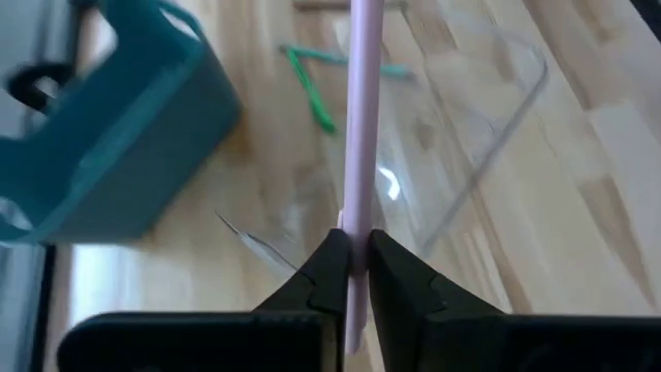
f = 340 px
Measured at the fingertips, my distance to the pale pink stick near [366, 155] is 1.3in.
